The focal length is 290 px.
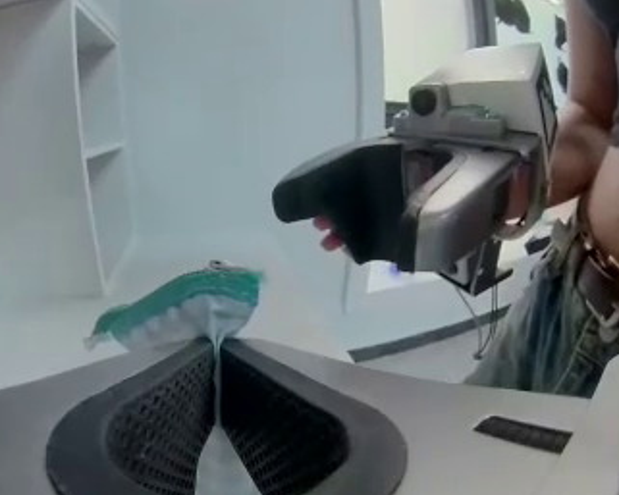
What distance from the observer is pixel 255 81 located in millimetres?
746

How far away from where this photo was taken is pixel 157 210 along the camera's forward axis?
73.4cm

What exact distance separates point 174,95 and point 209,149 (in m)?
0.181

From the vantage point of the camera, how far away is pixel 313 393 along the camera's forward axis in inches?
3.02

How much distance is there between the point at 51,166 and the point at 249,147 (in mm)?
576

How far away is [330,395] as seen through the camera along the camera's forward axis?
0.075 meters

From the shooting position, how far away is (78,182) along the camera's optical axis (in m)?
0.336

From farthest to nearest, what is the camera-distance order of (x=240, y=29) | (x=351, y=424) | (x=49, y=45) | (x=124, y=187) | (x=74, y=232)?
(x=240, y=29), (x=124, y=187), (x=74, y=232), (x=49, y=45), (x=351, y=424)

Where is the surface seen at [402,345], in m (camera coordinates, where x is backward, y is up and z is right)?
(-1.474, -0.473, 0.456)

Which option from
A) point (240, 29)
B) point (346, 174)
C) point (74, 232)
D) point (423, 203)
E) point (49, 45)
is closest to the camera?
point (423, 203)

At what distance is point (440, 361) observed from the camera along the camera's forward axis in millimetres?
1457

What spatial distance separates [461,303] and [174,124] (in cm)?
155.6

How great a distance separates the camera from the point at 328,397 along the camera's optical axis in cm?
7.4

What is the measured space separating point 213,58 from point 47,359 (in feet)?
2.581

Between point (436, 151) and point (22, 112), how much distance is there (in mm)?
512

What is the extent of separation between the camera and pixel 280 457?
82 millimetres

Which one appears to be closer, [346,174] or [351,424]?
[351,424]

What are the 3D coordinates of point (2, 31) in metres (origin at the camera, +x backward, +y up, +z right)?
(-0.192, 0.312, -0.422)

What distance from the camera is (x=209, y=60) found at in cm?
65.7

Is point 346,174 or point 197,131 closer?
point 346,174

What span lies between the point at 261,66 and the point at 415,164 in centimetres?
73.3

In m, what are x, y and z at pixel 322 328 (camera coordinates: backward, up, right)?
(-0.448, -0.119, 0.022)

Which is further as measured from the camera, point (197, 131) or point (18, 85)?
point (197, 131)
